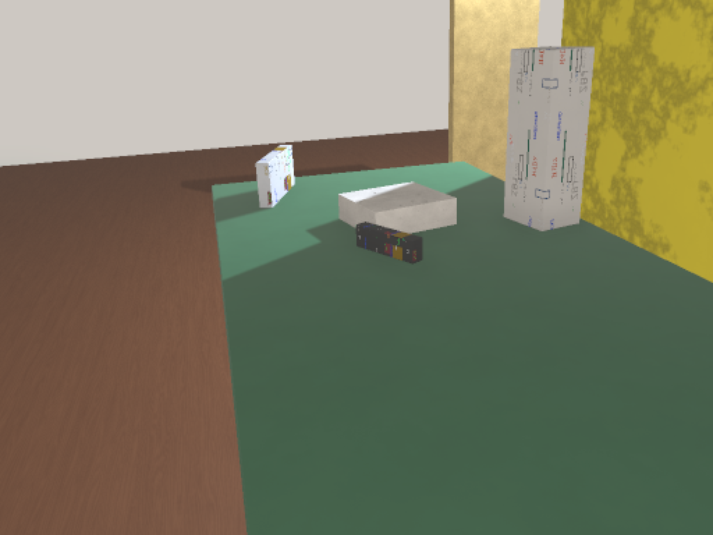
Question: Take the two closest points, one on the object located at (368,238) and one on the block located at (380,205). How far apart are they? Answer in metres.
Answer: 0.019 meters

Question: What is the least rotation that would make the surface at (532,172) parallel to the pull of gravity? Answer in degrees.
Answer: 0°

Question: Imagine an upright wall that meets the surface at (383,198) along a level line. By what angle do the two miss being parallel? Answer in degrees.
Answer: 90°

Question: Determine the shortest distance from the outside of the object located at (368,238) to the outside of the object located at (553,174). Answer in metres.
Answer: 0.214 meters

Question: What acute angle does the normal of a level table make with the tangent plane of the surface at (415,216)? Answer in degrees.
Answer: 0°

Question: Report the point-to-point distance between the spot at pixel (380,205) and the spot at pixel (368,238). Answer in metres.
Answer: 0.088 meters

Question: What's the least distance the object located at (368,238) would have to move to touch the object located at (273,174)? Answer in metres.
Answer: 0.271 meters

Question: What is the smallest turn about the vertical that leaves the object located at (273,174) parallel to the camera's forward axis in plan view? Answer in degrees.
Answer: 9°

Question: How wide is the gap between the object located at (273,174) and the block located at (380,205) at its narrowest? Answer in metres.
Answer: 0.149 meters

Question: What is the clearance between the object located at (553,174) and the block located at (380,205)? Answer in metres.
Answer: 0.084 meters

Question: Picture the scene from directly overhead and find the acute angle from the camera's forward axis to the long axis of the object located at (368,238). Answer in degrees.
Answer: 42°

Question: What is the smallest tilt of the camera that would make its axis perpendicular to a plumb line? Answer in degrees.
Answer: 21°

